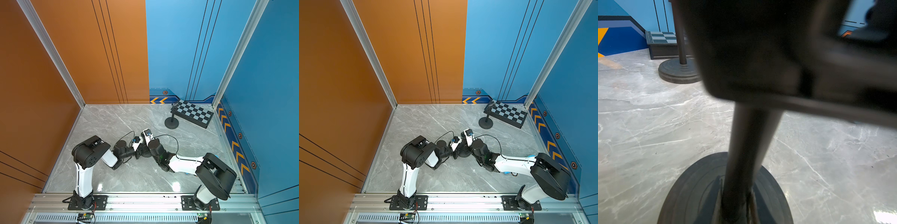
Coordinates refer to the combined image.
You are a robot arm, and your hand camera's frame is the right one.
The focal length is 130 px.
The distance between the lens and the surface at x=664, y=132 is 16.5 centimetres.
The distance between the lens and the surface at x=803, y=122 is 24.6 centimetres.
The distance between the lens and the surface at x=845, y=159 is 19.8 centimetres.
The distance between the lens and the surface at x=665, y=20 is 44.8 centimetres.
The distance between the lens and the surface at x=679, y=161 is 14.1 centimetres.
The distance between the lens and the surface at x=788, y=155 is 18.1 centimetres.
